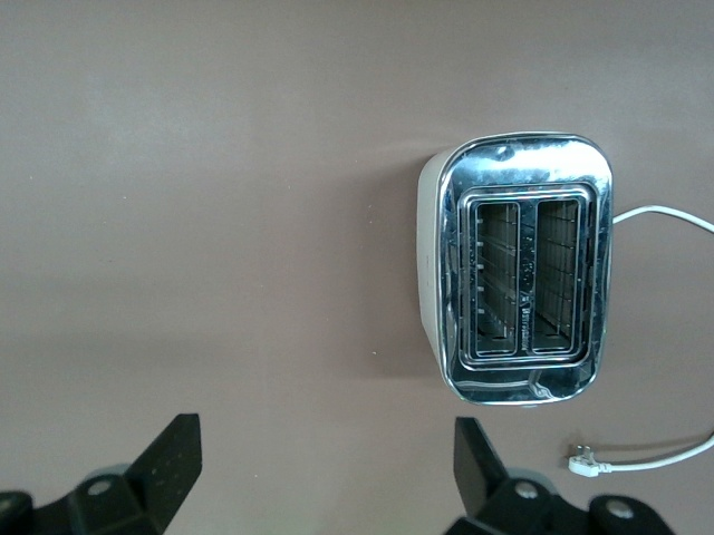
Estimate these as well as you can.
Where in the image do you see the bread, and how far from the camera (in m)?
I can't find the bread in this picture.
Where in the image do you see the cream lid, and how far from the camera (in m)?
I don't see a cream lid.
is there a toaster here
yep
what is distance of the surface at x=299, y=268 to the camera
~0.570 meters
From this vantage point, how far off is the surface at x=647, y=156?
~0.538 meters
